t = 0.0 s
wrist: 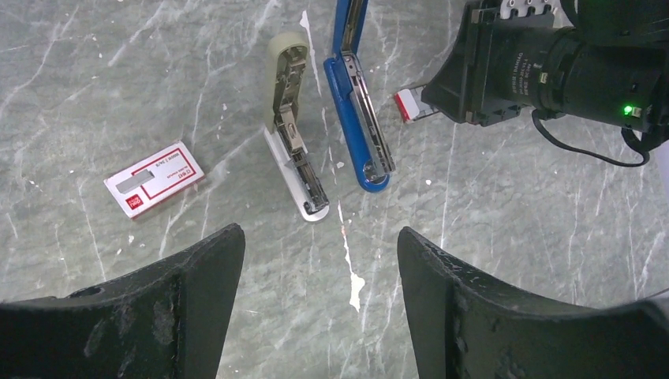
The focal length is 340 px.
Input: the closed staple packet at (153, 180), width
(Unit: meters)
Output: 0.037 meters
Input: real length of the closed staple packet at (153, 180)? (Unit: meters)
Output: 0.069 meters
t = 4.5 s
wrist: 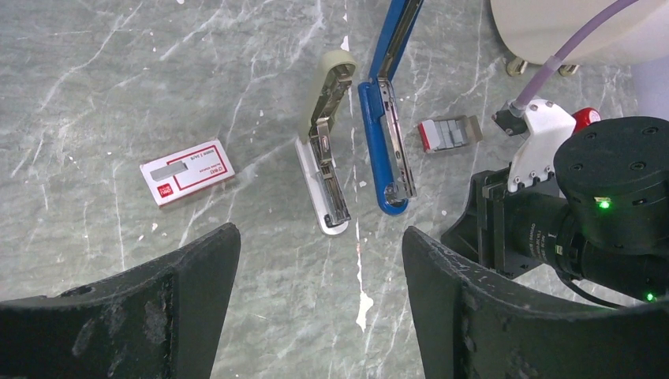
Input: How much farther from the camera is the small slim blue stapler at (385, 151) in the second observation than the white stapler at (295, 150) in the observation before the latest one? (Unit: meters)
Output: 0.056 meters
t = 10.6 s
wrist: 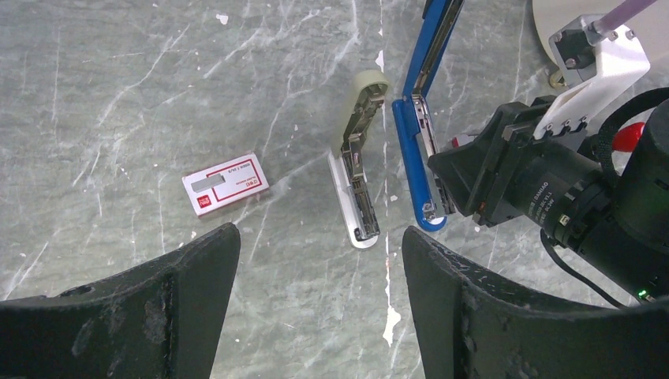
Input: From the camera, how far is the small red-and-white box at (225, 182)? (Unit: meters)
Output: 0.308 meters
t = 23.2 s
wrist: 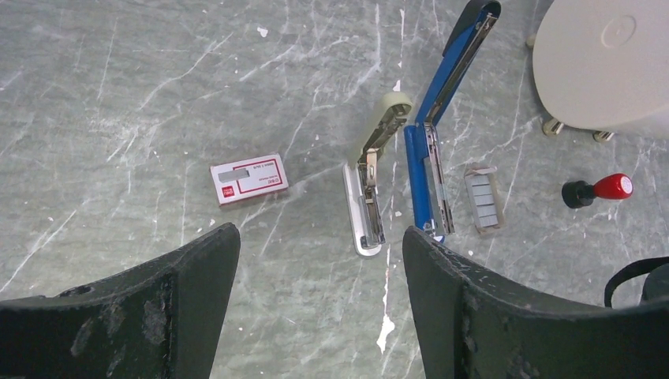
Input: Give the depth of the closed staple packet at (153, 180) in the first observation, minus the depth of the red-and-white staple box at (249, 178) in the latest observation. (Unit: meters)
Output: -0.047 meters
